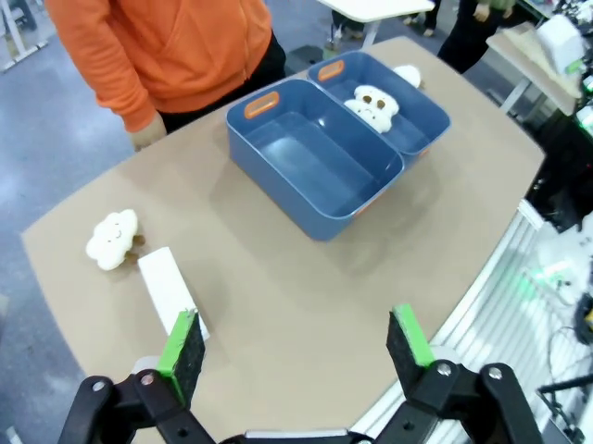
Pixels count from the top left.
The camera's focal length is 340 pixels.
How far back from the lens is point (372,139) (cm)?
~57.6 centimeters
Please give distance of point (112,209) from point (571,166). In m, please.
~2.161 meters
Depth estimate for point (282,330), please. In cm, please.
~48.3 centimeters
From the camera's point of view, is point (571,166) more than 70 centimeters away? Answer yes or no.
yes
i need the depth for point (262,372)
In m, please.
~0.450 meters
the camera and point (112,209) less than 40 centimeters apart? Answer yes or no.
no
